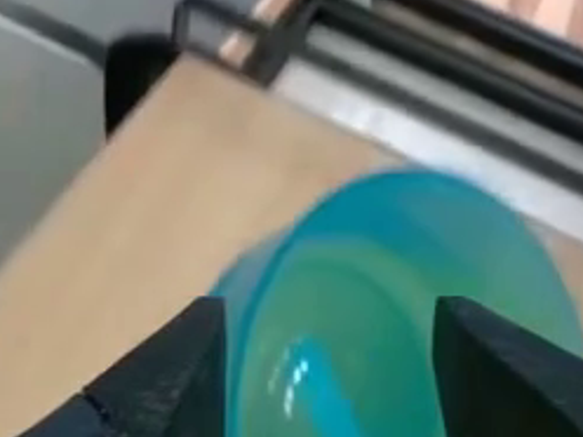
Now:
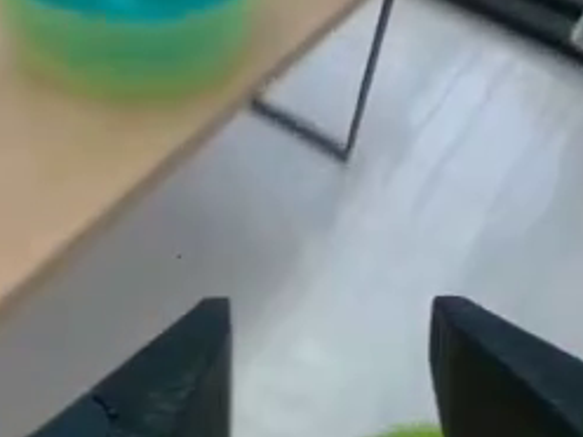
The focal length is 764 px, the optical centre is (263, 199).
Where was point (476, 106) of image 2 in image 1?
out of view
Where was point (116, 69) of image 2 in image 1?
out of view
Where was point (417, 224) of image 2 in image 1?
out of view
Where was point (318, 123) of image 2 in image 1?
hidden
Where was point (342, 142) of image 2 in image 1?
hidden
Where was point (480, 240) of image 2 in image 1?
out of view
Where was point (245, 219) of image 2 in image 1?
out of view
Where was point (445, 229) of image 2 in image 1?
out of view
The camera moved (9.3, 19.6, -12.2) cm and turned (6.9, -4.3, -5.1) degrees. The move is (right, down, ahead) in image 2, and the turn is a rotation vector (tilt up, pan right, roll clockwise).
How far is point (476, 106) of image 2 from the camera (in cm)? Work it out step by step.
Match in image 1: out of view, so can't triangulate
Estimated depth ≈ 56.9 cm
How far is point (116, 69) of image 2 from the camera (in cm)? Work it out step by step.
Match in image 1: out of view, so can't triangulate
Estimated depth ≈ 29.8 cm
